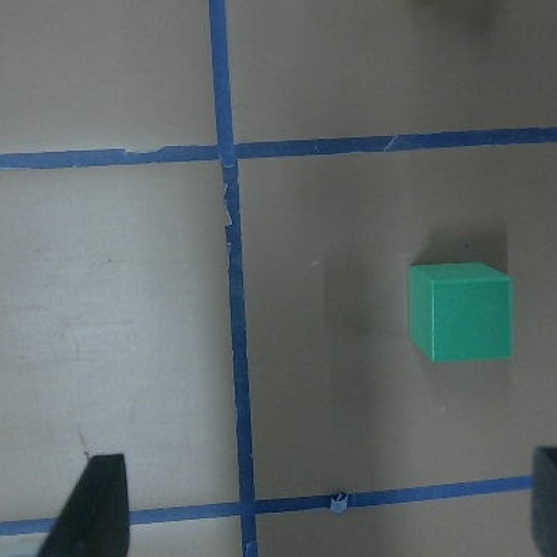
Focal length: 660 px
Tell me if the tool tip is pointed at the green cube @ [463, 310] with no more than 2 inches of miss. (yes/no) no
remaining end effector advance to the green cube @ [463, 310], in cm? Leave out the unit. 22.7
